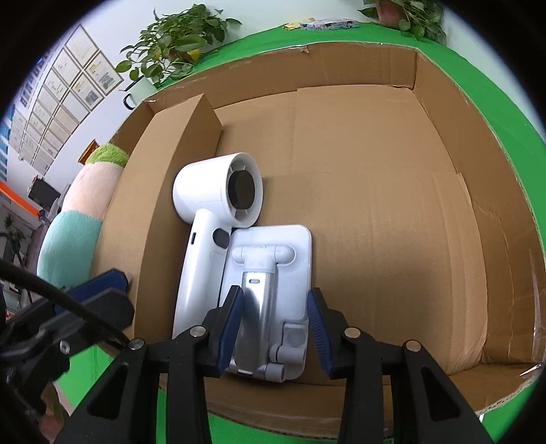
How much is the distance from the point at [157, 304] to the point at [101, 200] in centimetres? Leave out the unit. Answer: 12
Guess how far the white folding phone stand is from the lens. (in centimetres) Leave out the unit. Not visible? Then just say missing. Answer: 13
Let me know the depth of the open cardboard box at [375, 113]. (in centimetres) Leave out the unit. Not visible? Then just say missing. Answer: 20
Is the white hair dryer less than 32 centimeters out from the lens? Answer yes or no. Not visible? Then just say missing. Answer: Yes.
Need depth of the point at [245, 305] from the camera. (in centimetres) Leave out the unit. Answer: 12
